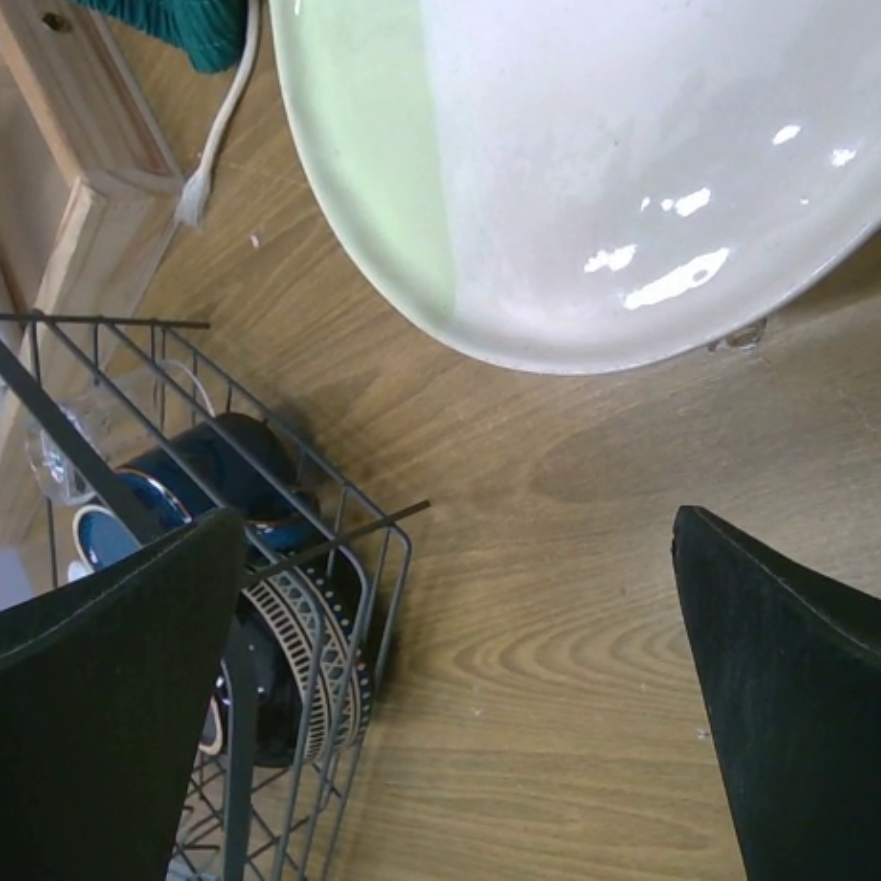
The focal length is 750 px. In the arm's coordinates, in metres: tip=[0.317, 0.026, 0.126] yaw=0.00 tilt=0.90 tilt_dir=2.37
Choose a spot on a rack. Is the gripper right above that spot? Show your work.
Rack: at (236, 805)
Spot straight below the gripper: (710, 408)
Error right in the picture ≈ -0.111 m
Error up in the picture ≈ -0.139 m
Picture right, in the arm's axes = (cos(yaw), sin(yaw)) = (cos(0.00), sin(0.00)) = (1.000, 0.000)
Picture up, in the arm's axes = (-sin(yaw), cos(yaw)) = (0.000, 1.000)
Move = error right · picture right + error up · picture up = -0.111 · (1.000, 0.000) + (-0.139) · (0.000, 1.000) = (-0.111, -0.139) m
Goal = tip + move = (0.317, 0.026) + (-0.111, -0.139) = (0.206, -0.113) m
Length of the move = √((-0.111)² + (-0.139)²) = 0.178 m
Lined up (within 0.02 m)? 0.178 ≥ 0.02, so no
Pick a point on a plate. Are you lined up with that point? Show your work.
Plate: at (585, 167)
Spot straight below the gripper: (710, 408)
Error right in the picture ≈ -0.010 m
Error up in the picture ≈ 0.069 m
Picture right, in the arm's axes = (cos(yaw), sin(yaw)) = (cos(0.00), sin(0.00)) = (1.000, 0.000)
Picture up, in the arm's axes = (-sin(yaw), cos(yaw)) = (0.000, 1.000)
Move = error right · picture right + error up · picture up = -0.010 · (1.000, 0.000) + 0.069 · (0.000, 1.000) = (-0.010, 0.069) m
Goal = tip + move = (0.317, 0.026) + (-0.010, 0.069) = (0.307, 0.095) m
Length of the move = √((-0.010)² + 0.069²) = 0.070 m
Lined up (within 0.02 m)? 0.070 ≥ 0.02, so no
